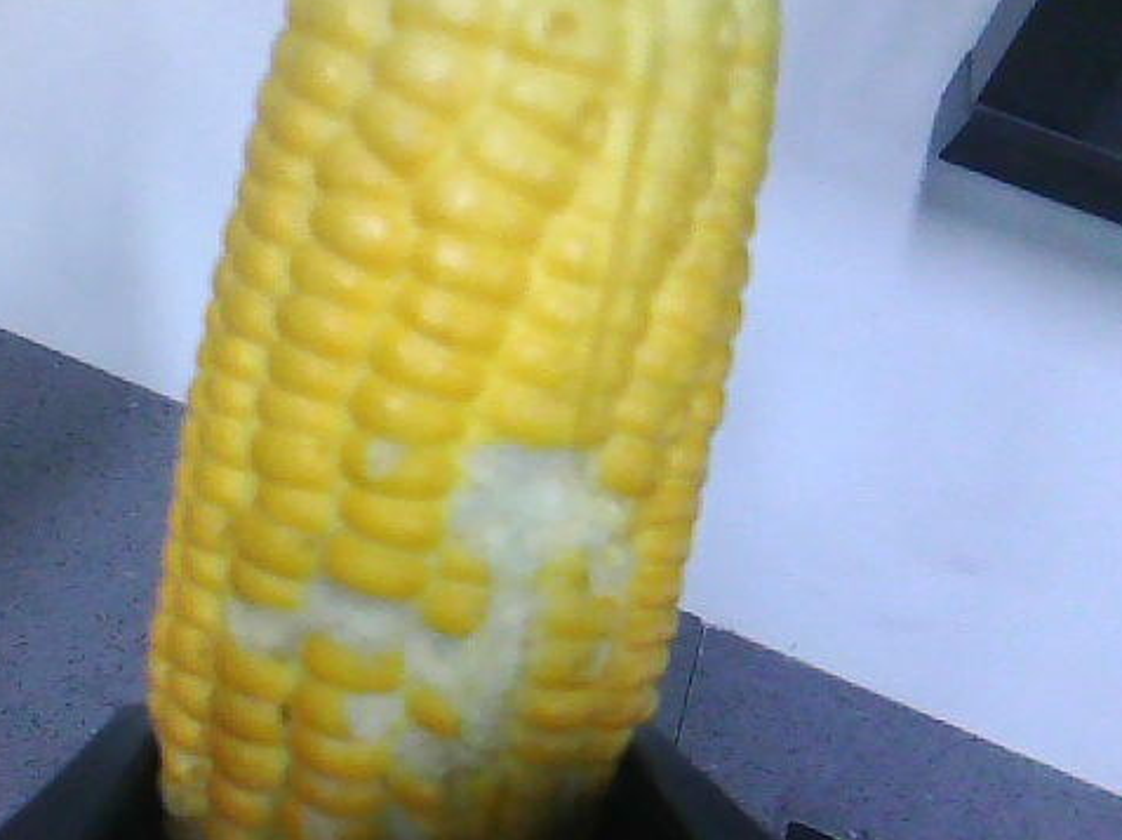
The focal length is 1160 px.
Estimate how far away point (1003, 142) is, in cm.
35.6
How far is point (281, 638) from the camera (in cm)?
9.3
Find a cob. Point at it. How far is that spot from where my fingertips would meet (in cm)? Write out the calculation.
Where the fingertips would meet: pixel (393, 787), depth ≈ 12.0 cm
Cob: pixel (476, 309), depth ≈ 8.5 cm
Ahead = object depth - fingertip depth = 8.5 - 12.0 = -3.5 cm
Right of the fingertips ≈ 0.6 cm
Down from the fingertips ≈ -4.4 cm
Straight-line distance = √(ahead² + right² + down²) = √((-3.5)² + 0.6² + (-4.4)²) = 5.7 cm
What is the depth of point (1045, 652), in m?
0.550
